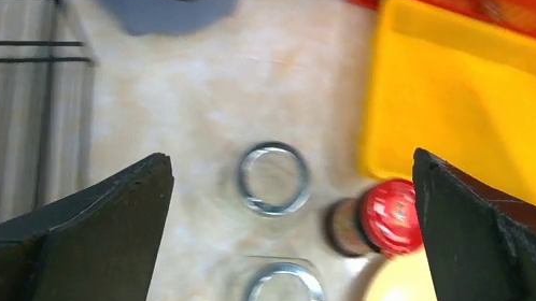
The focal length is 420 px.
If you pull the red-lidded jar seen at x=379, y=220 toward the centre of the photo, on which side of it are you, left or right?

left

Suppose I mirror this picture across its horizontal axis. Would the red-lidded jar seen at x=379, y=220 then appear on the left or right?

right

